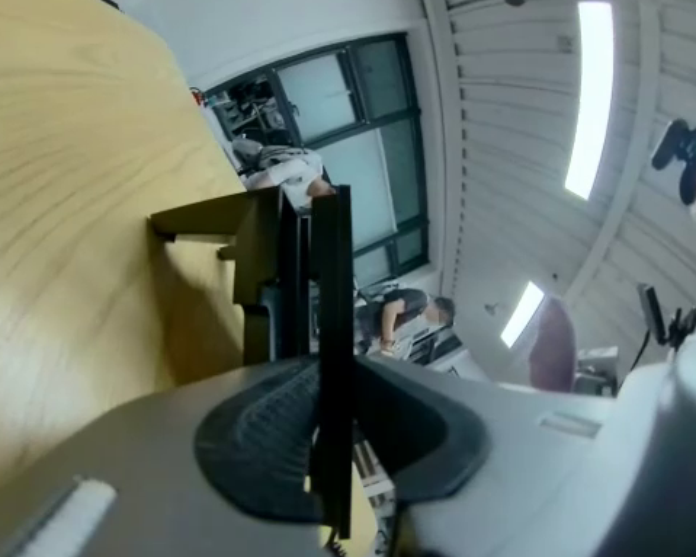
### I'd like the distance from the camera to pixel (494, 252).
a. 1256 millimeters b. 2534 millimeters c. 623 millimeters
b.

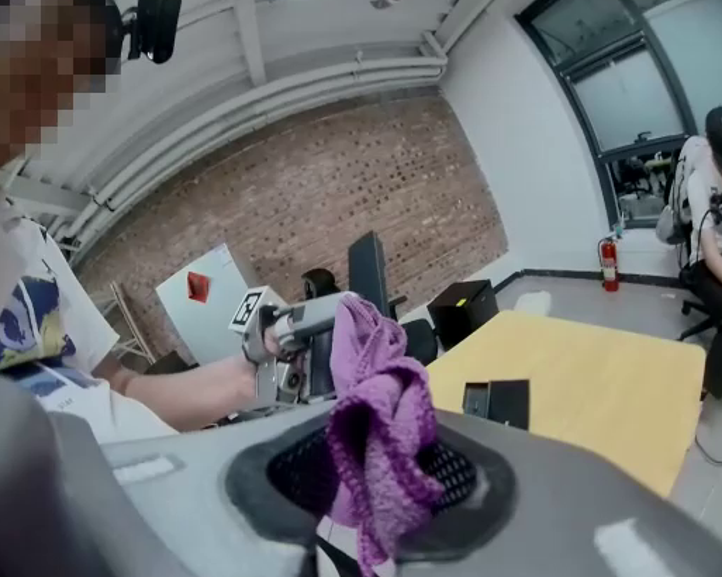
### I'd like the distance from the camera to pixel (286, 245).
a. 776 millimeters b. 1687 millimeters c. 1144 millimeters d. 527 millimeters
b.

